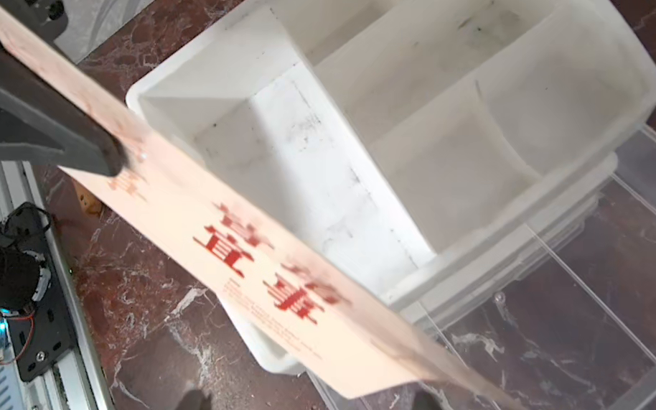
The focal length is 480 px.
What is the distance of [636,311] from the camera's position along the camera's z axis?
42.0cm

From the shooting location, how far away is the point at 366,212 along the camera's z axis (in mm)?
283

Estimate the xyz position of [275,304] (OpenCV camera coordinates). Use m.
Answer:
(-0.016, 0.026, 0.146)

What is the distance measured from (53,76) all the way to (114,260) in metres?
0.482

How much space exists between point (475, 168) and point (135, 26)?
583 millimetres

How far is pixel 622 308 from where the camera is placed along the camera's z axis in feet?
1.385

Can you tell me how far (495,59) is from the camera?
24.1 cm

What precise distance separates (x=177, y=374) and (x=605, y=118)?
43.7cm

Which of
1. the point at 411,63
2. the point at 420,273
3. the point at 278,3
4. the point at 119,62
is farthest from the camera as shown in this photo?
the point at 119,62

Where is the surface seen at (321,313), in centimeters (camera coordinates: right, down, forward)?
(-0.2, 2.6, 13.3)

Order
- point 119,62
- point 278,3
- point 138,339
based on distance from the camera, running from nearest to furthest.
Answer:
1. point 278,3
2. point 138,339
3. point 119,62

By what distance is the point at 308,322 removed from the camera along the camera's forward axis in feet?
0.462

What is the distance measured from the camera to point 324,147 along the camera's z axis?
30.1cm

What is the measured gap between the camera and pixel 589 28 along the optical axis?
0.241 meters

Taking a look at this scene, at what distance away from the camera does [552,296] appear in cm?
43.8

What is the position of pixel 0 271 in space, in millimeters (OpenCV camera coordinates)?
(-348, 63, 510)

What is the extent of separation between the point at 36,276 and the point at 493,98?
52.8 cm

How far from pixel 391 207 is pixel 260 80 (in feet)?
0.409

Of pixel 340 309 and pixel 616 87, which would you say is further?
pixel 616 87

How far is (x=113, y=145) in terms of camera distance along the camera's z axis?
133mm

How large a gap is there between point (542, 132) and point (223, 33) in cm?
18.7

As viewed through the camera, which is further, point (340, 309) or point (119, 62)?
point (119, 62)

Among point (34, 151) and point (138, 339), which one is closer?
point (34, 151)
